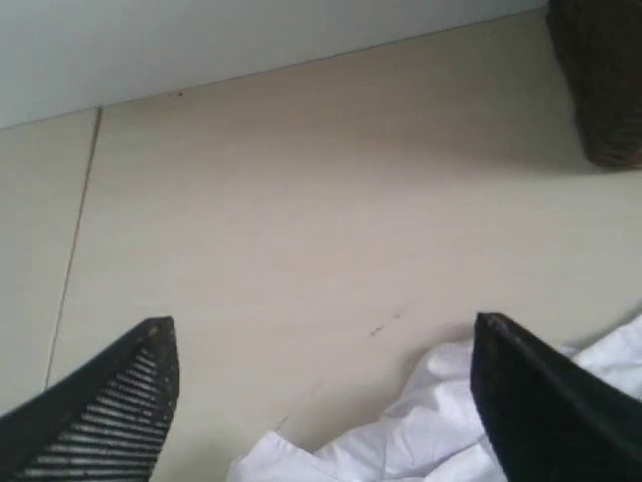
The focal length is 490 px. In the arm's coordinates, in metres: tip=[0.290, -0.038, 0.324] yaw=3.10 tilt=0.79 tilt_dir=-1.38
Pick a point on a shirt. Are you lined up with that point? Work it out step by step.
Shirt: at (431, 437)
Going straight down, the gripper lands at: (407, 407)
Error right in the image ~ 0.018 m
Error up in the image ~ -0.022 m
Image right, in the arm's axes = (cos(yaw), sin(yaw)) = (cos(3.10), sin(3.10)) = (-0.999, 0.042)
Image up, in the arm's axes = (-sin(yaw), cos(yaw)) = (-0.042, -0.999)
Move = error right * image right + error up * image up = 0.018 * (-0.999, 0.042) + (-0.022) * (-0.042, -0.999) = (-0.017, 0.023) m
Goal = tip + move = (0.290, -0.038) + (-0.017, 0.023) = (0.273, -0.015) m
Length of the move = sqrt((-0.017)**2 + 0.023**2) = 0.029 m
Lined up (within 0.02 m)? 0.029 >= 0.02, so no
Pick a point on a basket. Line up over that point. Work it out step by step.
Basket: at (602, 81)
Going straight down, the gripper lands at: (407, 407)
Error right in the image ~ 0.191 m
Error up in the image ~ 0.268 m
Image right, in the arm's axes = (cos(yaw), sin(yaw)) = (cos(3.10), sin(3.10)) = (-0.999, 0.042)
Image up, in the arm's axes = (-sin(yaw), cos(yaw)) = (-0.042, -0.999)
Move = error right * image right + error up * image up = 0.191 * (-0.999, 0.042) + 0.268 * (-0.042, -0.999) = (-0.202, -0.260) m
Goal = tip + move = (0.290, -0.038) + (-0.202, -0.260) = (0.088, -0.298) m
Length of the move = sqrt((-0.202)**2 + (-0.260)**2) = 0.329 m
Lined up to begin with (within 0.02 m)? 0.329 >= 0.02, so no
